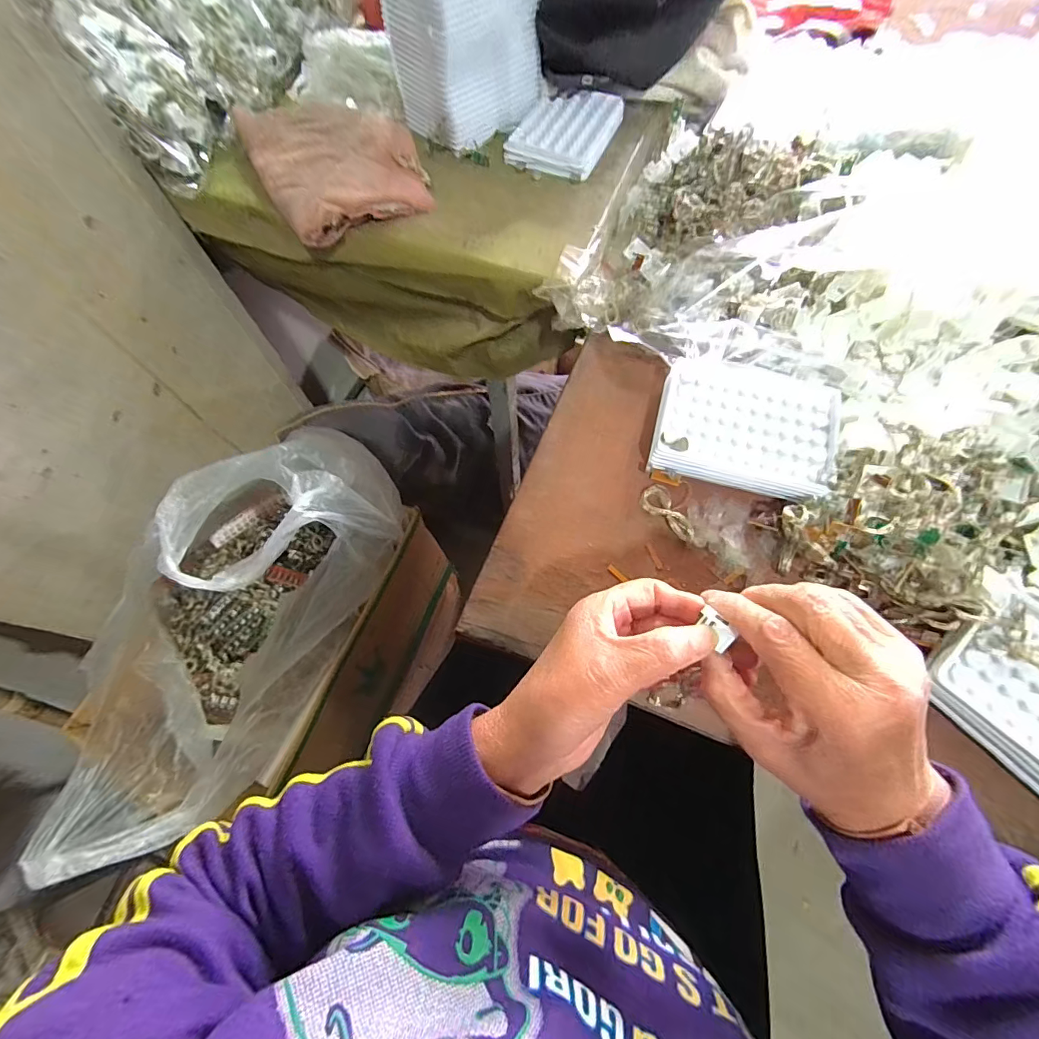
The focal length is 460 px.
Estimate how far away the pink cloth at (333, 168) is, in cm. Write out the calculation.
Edge pixels: (233, 114), (434, 203)
Actual size ≈ 22.2 cm
Size in the image = √((434 − 233)² + (203 − 114)²) = 220 px
Distance from the camera = focal length × actual size / size in the image = 460 × 22.2 / 220 = 46.4 cm
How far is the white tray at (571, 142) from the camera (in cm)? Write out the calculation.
Edge pixels: (508, 136), (614, 136)
Actual size ≈ 11.3 cm
Size in the image = 614 − 508 = 106 px
Distance from the camera = focal length × actual size / size in the image = 460 × 11.3 / 106 = 49.0 cm
